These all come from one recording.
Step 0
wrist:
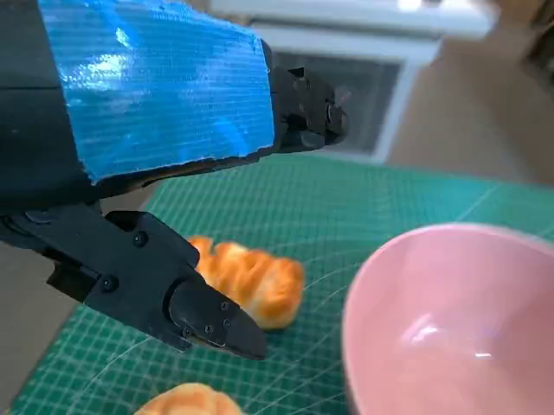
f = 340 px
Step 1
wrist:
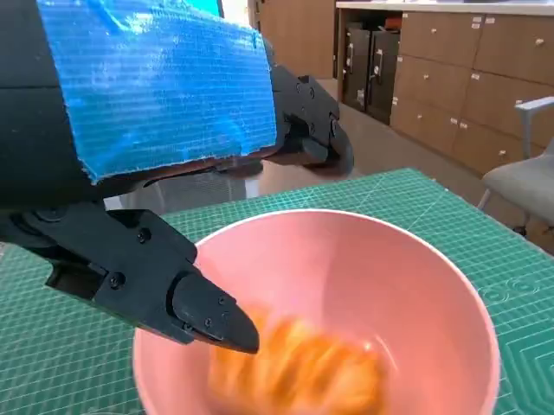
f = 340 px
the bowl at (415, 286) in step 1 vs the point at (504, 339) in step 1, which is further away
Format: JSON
{"value": "point at (504, 339) in step 1"}
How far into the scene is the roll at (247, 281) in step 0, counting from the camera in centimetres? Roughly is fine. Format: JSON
{"value_cm": 27}
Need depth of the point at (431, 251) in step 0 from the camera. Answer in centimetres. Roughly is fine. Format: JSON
{"value_cm": 24}
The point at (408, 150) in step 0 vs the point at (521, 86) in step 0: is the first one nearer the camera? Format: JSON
{"value": true}
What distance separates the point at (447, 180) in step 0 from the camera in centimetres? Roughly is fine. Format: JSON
{"value_cm": 42}
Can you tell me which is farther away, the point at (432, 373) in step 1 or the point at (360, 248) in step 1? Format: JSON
{"value": "point at (360, 248) in step 1"}
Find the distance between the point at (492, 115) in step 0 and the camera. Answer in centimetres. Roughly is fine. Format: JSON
{"value_cm": 197}
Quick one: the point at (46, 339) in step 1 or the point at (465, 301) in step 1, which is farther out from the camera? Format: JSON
{"value": "point at (46, 339) in step 1"}
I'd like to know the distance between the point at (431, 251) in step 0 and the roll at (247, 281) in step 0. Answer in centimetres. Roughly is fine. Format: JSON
{"value_cm": 14}
